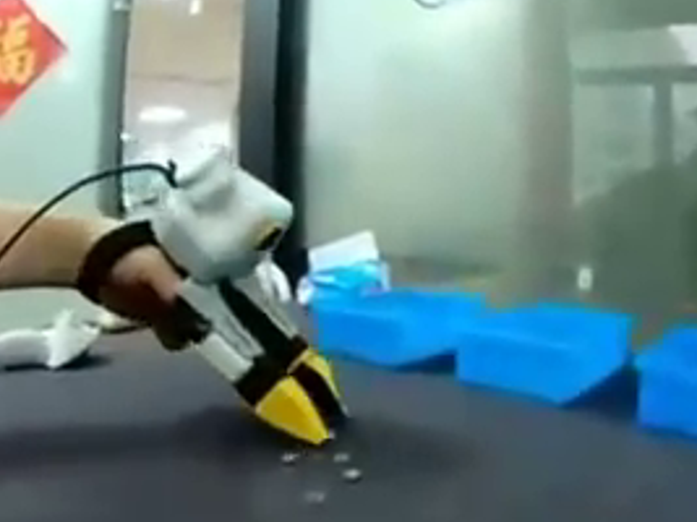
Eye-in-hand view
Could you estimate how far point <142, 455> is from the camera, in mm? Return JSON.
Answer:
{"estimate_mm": 327}
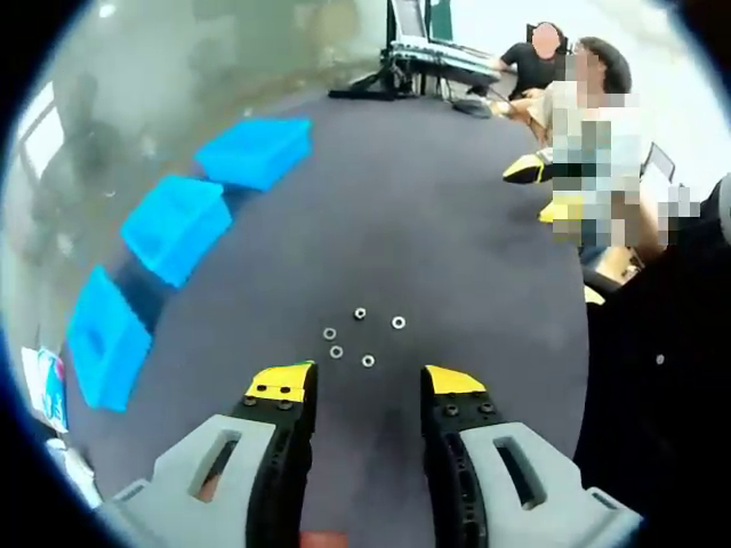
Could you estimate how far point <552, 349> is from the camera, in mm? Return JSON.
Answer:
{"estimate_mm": 165}
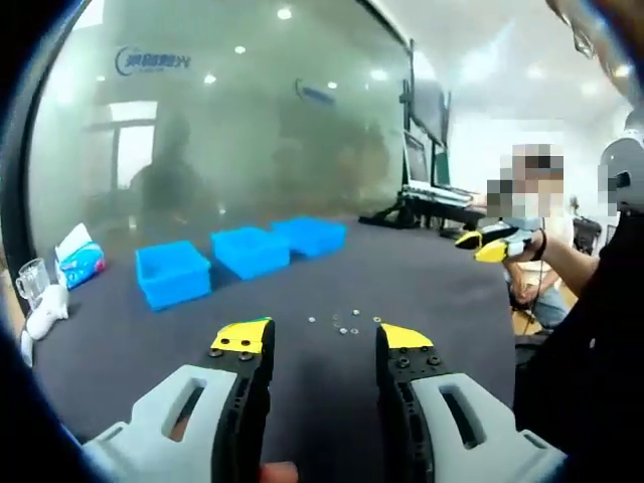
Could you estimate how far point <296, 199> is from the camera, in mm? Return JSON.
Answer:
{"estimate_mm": 774}
